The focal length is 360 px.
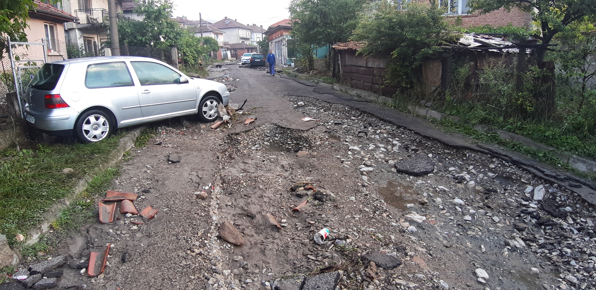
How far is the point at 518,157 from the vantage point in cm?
554

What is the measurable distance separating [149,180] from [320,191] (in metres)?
2.36

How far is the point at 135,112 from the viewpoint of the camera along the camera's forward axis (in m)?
6.66

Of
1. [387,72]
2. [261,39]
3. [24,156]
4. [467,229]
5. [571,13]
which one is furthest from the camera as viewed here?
[261,39]

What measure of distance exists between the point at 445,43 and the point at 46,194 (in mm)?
8537

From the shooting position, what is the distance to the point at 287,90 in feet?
45.3

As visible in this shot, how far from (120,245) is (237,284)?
129 centimetres

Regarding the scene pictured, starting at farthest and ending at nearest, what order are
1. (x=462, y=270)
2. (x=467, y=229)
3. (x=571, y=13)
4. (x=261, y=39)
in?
1. (x=261, y=39)
2. (x=571, y=13)
3. (x=467, y=229)
4. (x=462, y=270)

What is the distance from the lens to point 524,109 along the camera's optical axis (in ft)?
21.9

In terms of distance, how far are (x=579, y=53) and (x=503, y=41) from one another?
420cm

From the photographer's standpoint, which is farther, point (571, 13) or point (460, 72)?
point (460, 72)

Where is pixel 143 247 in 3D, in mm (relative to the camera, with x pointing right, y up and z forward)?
(-1476, -975, 3439)

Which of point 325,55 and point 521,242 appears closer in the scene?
point 521,242

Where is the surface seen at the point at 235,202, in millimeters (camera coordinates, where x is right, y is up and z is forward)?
(-785, -728, 4527)

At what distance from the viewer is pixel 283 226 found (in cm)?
402

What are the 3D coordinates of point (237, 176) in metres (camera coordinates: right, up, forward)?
(-0.90, -0.47, 5.36)

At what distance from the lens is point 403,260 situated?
11.0 feet

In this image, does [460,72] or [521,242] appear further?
[460,72]

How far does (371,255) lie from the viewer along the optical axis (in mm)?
3373

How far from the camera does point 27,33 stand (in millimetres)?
16500

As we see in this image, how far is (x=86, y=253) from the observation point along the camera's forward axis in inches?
133

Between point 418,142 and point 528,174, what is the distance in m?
2.10

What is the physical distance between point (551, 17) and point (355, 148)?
4259 mm
